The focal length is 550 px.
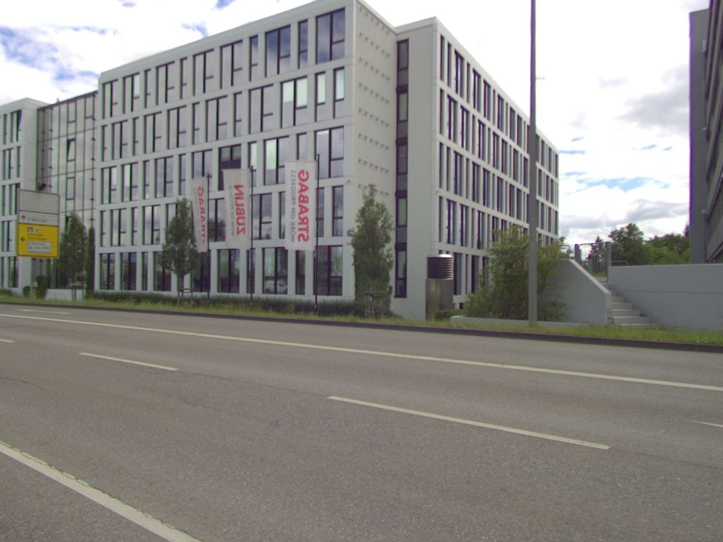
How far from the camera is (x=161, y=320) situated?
689 inches

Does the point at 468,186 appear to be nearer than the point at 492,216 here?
Yes

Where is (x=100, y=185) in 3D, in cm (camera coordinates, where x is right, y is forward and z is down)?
(-2198, 4454, -699)

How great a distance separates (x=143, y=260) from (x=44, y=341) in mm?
31816

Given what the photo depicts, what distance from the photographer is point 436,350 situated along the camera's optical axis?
33.6 feet

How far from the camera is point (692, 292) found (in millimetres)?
16642

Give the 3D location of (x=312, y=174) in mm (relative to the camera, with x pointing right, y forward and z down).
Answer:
(-2259, 25269, -4305)

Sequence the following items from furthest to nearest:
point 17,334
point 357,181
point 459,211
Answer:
point 459,211, point 357,181, point 17,334

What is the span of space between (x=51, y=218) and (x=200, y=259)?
840 cm

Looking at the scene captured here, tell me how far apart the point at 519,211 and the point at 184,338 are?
4899 centimetres

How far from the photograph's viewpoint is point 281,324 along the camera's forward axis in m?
15.5

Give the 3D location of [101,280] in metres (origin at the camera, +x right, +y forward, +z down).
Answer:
(-21.87, 44.49, 0.80)

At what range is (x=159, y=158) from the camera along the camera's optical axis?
40913 millimetres

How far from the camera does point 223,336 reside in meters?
12.8

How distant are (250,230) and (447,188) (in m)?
16.6

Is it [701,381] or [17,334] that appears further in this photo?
[17,334]

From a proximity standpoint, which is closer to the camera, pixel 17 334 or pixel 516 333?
pixel 516 333

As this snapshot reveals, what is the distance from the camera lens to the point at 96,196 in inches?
1757

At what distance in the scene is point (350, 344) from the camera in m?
11.0

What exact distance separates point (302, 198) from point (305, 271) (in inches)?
381

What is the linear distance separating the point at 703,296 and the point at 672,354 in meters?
8.24

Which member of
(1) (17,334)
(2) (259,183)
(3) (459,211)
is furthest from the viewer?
(3) (459,211)

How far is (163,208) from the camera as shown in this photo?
40.6 metres
